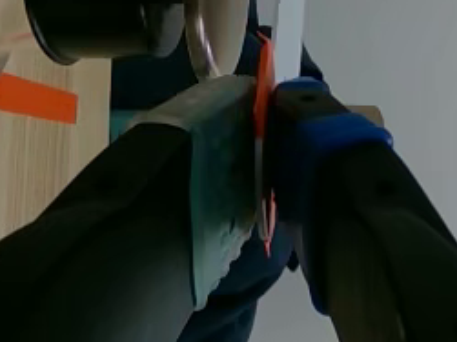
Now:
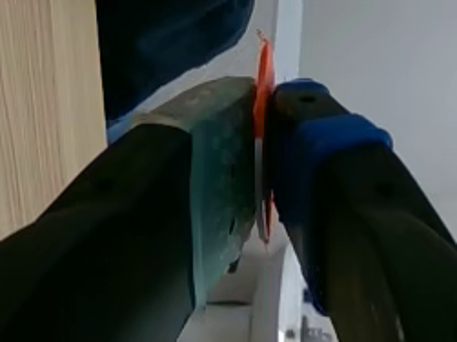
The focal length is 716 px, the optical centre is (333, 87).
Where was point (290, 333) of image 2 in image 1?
out of view
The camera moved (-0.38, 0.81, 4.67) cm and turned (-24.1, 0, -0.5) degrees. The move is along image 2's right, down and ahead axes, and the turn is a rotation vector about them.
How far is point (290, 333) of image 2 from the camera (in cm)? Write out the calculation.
Same point in image 1: out of view, so can't triangulate
Depth ~ 219.5 cm
